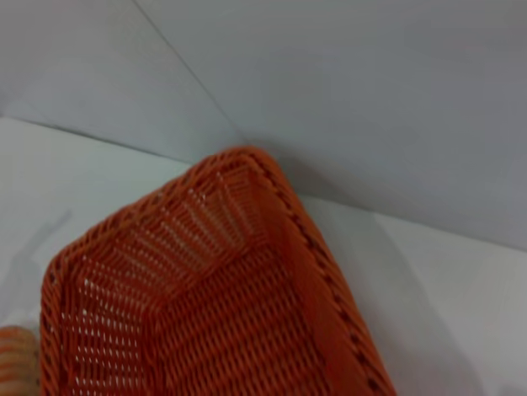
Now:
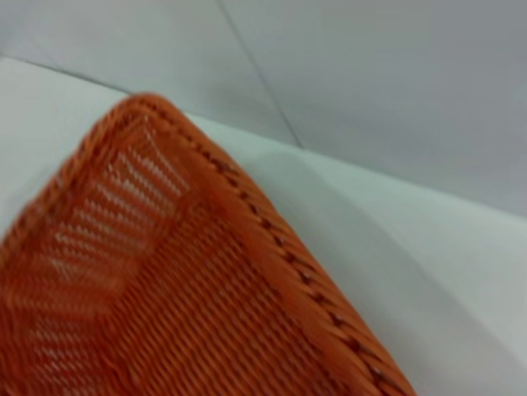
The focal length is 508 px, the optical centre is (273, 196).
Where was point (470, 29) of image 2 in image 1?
[428, 106]
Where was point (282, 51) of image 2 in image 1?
[270, 119]
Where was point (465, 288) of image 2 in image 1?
[457, 322]
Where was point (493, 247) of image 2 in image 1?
[480, 281]
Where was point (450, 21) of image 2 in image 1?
[410, 100]
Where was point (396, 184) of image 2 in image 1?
[387, 225]
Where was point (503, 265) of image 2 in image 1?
[489, 298]
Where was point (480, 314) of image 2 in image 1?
[472, 346]
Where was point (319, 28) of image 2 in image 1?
[299, 102]
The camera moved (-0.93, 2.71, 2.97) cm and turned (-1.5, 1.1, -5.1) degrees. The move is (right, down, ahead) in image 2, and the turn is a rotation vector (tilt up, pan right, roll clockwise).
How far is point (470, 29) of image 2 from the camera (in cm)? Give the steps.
Same point in image 1: (428, 106)
Lens distortion: small
Corrected for the turn = (428, 106) rotated by (1.5, -1.1, 5.1) degrees = (426, 107)
Shift in y = 107 - 29 = 78 px
Pixels from centre = 107 - 196 = -89 px
Depth = (focal length × move down - pixels from centre × move ahead) / shift = (508 × 2.71 - (-89) × 2.97) / 78 = (1376.68 - (-264.33)) / 78 = 1641.01 / 78 = 21.0 cm
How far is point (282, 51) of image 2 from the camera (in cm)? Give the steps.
Same point in image 1: (270, 119)
Lens distortion: small
Corrected for the turn = (270, 119) rotated by (1.5, -1.1, 5.1) degrees = (268, 105)
Shift in y = 105 - 51 = 54 px
Pixels from centre = 105 - 196 = -91 px
Depth = (focal length × move down - pixels from centre × move ahead) / shift = (508 × 2.71 - (-91) × 2.97) / 54 = (1376.68 - (-270.27)) / 54 = 1646.95 / 54 = 30.5 cm
